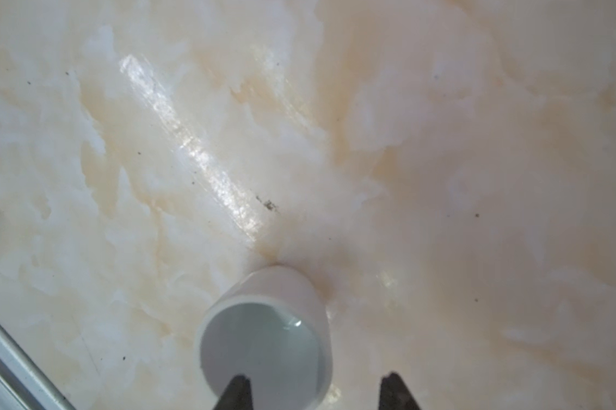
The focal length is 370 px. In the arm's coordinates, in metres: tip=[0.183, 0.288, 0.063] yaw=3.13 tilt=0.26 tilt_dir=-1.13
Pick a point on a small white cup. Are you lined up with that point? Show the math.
Small white cup: pixel (273, 358)
Where the gripper would land: (324, 286)
Offset right in the picture ≈ -0.017 m
Offset up in the picture ≈ -0.014 m
Picture right, in the arm's axes = (cos(yaw), sin(yaw)) = (cos(3.13), sin(3.13)) = (-1.000, 0.012)
Picture up, in the arm's axes = (-sin(yaw), cos(yaw)) = (-0.012, -1.000)
Move = offset right × picture right + offset up × picture up = -0.017 × (-1.000, 0.012) + (-0.014) × (-0.012, -1.000) = (0.017, 0.014) m
New position = tip + move = (0.183, 0.288) + (0.017, 0.014) = (0.200, 0.302) m
Length of the move = √(0.017² + 0.014²) = 0.022 m
Lined up (within 0.02 m)? 0.022 ≥ 0.02, so no
